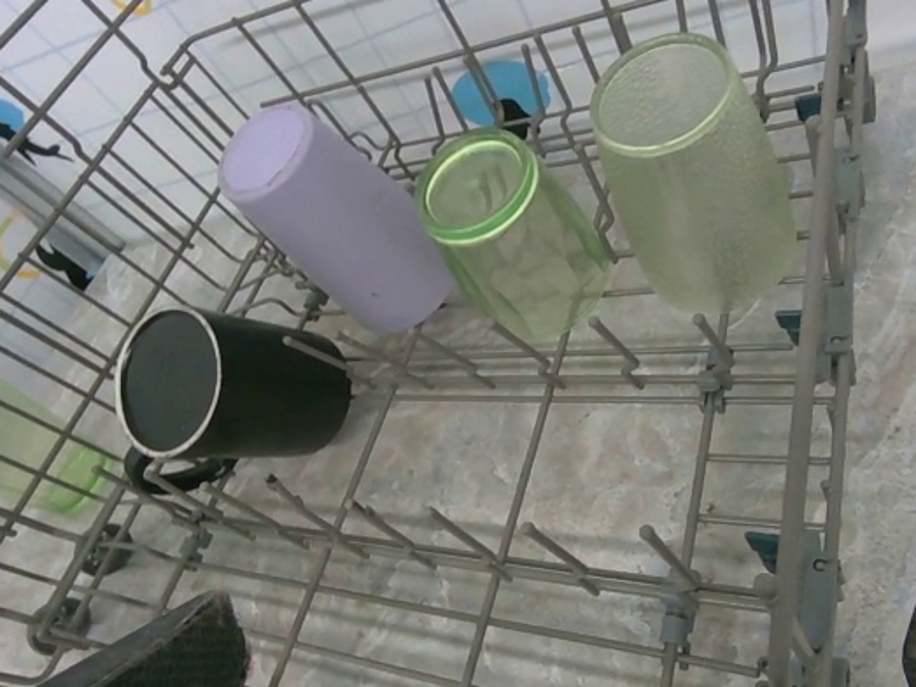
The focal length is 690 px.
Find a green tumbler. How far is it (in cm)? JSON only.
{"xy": [522, 249], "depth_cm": 33.0}
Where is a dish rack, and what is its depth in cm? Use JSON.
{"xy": [605, 586], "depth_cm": 29.3}
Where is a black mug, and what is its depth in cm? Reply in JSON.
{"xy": [214, 389], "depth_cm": 33.7}
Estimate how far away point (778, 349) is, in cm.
36.0
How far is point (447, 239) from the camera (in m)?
0.323
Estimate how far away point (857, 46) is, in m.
0.343
